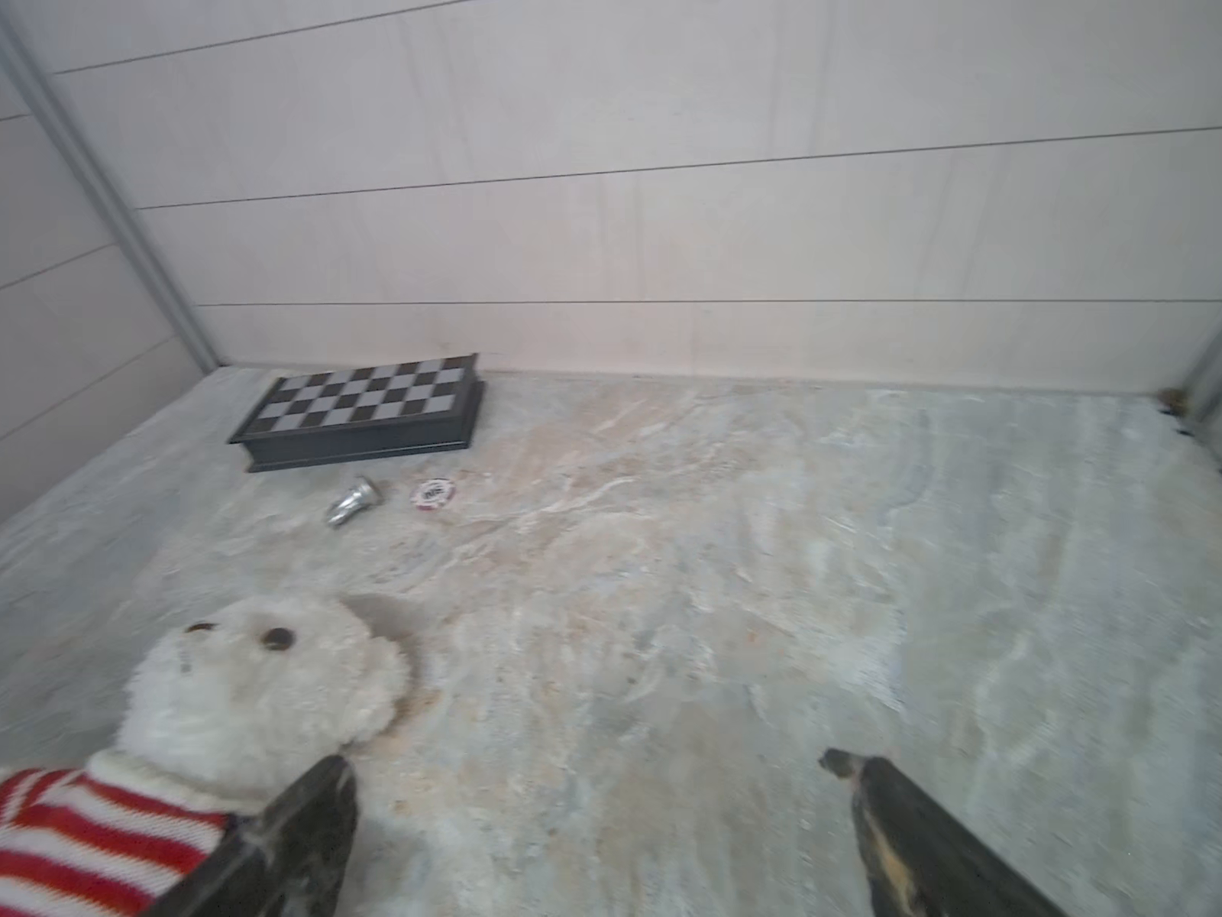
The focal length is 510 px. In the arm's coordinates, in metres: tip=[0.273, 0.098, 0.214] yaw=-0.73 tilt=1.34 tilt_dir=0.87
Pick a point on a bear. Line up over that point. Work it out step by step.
Bear: at (252, 690)
Going straight down, the gripper lands: below the picture
Offset right in the picture ≈ -0.203 m
Offset up in the picture ≈ 0.114 m
Picture right, in the arm's axes = (cos(yaw), sin(yaw)) = (cos(-0.73), sin(-0.73)) = (0.745, -0.667)
Picture up, in the arm's axes = (-sin(yaw), cos(yaw)) = (0.667, 0.745)
Move = offset right × picture right + offset up × picture up = -0.203 × (0.745, -0.667) + 0.114 × (0.667, 0.745) = (-0.075, 0.220) m
Goal = tip + move = (0.273, 0.098) + (-0.075, 0.220) = (0.198, 0.318) m
Distance to move = √((-0.075)² + 0.220²) = 0.232 m
Lined up before the move (within 0.02 m)? 0.232 ≥ 0.02, so no
